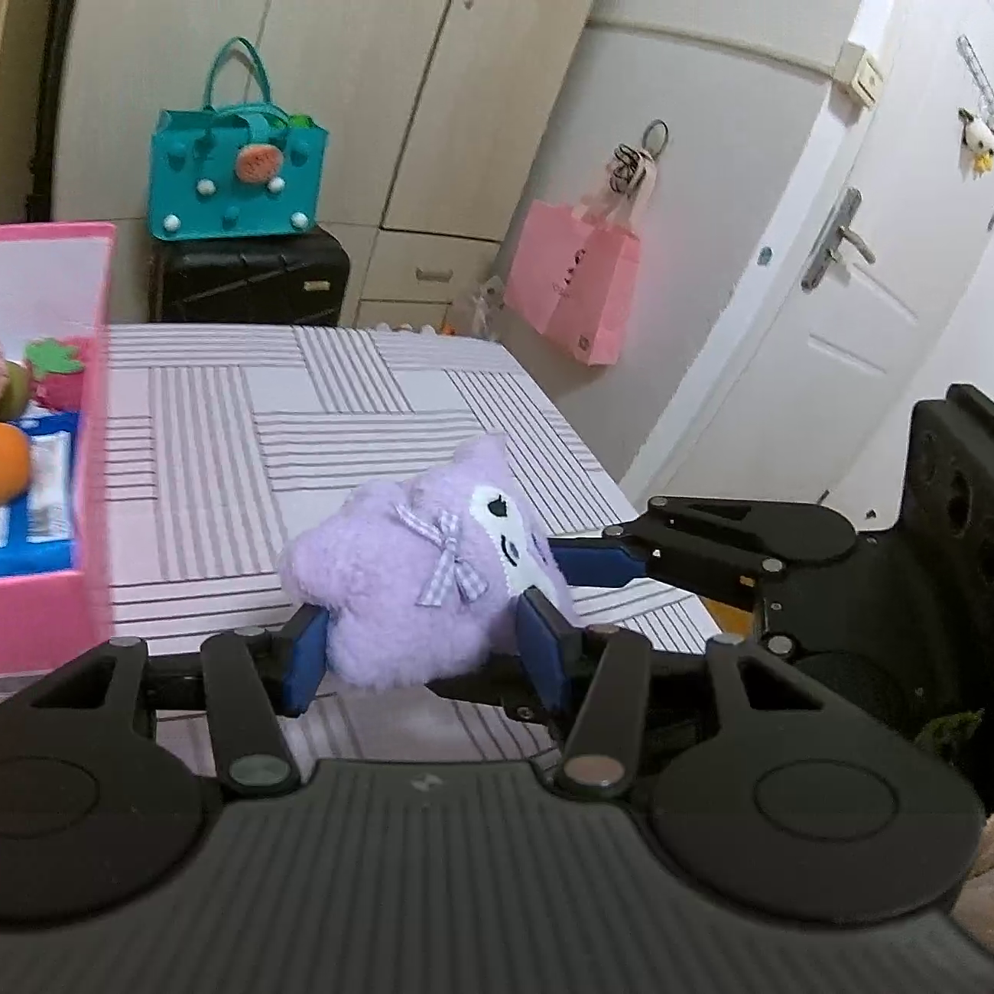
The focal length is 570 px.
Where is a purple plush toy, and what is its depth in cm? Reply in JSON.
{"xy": [418, 571], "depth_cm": 15.2}
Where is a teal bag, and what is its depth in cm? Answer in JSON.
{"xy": [232, 170], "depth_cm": 80.2}
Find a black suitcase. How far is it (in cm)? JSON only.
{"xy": [287, 277], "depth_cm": 94.1}
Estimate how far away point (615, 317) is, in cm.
101.3
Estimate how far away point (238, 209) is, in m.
0.862
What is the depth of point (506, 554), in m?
0.169
